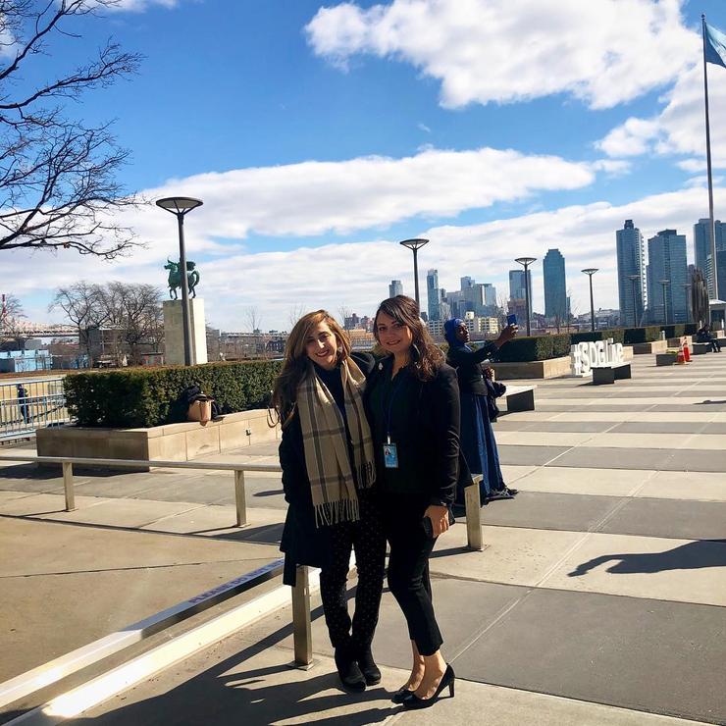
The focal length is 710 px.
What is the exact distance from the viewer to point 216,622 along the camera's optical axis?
3.71 metres

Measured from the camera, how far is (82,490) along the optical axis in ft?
27.9

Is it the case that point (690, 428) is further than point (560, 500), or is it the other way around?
point (690, 428)

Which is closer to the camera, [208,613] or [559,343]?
[208,613]

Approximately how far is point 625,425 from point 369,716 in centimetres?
954

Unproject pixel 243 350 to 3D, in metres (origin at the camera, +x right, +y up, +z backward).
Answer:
(-8.27, 0.85, -48.94)

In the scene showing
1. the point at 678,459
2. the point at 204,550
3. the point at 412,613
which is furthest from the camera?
the point at 678,459

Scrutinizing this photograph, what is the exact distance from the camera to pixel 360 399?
123 inches

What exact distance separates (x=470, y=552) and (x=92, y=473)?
630 centimetres

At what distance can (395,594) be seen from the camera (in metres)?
2.98

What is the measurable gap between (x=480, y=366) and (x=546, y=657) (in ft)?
11.9

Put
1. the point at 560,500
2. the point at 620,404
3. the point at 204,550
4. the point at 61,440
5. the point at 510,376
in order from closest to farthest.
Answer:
the point at 204,550 → the point at 560,500 → the point at 61,440 → the point at 620,404 → the point at 510,376

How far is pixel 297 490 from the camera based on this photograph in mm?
3082

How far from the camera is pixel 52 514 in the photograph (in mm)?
7219

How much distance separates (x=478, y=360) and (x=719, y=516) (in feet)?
7.74

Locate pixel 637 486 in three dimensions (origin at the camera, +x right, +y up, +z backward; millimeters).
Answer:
(2776, -1246, -7145)

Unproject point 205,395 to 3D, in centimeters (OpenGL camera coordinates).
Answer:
(-243, -51, -1091)

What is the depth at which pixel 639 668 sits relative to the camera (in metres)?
3.25

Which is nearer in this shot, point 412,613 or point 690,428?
point 412,613

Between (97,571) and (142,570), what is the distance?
33cm

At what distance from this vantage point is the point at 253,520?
6551 mm

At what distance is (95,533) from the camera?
620 cm

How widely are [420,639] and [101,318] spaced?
6812 cm
